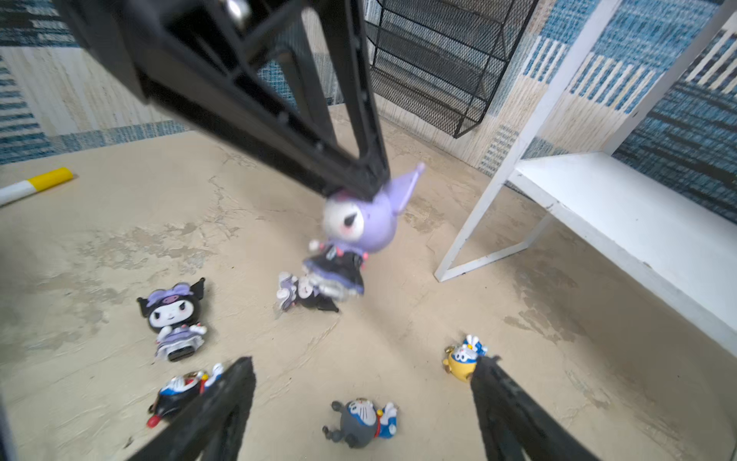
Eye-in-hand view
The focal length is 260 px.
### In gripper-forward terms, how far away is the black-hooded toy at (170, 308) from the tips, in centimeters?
10.4

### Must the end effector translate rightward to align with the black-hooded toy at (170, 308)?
Nope.

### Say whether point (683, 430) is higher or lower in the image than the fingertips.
Lower.

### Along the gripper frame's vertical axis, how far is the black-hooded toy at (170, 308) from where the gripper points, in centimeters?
6.5 down

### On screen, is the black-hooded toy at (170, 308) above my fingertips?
Yep.

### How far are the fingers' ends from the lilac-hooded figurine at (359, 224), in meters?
0.053

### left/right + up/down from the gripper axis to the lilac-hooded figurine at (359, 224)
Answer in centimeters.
0.1 to the left, 3.9 up

